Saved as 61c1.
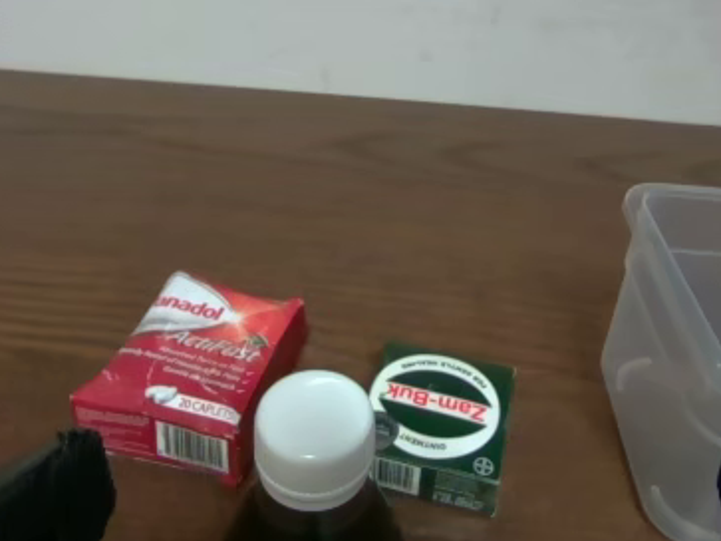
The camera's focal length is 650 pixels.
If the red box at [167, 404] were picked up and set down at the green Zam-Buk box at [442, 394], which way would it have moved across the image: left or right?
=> Right
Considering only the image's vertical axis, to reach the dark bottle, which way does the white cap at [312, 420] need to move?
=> Down
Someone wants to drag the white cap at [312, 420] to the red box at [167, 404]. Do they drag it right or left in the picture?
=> Left
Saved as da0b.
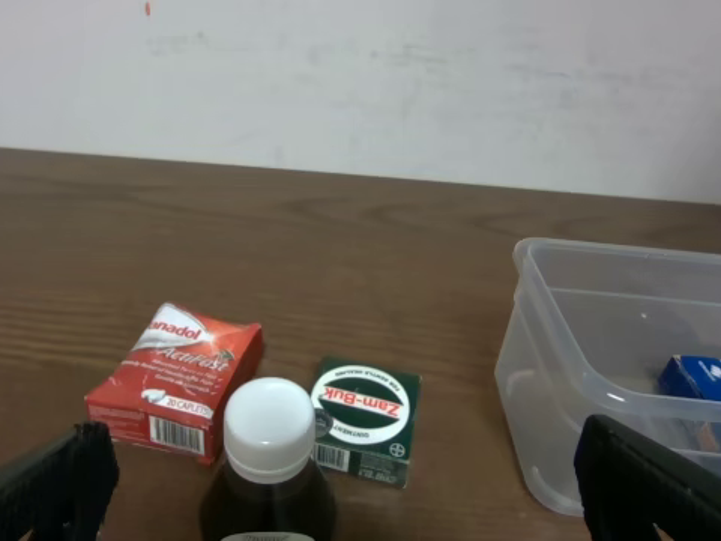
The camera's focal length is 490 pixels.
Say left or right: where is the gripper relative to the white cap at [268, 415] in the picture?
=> Right
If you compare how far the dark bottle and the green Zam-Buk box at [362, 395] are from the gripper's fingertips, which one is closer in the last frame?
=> The dark bottle
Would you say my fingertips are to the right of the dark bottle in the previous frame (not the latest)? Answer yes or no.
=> Yes
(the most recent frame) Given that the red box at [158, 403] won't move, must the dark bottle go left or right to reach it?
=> Left
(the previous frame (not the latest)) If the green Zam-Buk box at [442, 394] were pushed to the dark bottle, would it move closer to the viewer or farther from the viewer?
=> Closer
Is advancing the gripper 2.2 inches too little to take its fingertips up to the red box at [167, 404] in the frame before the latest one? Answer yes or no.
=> Yes
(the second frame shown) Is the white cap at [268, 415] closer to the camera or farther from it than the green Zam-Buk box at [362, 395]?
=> Closer
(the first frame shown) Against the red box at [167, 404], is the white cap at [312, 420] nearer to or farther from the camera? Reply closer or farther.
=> Closer
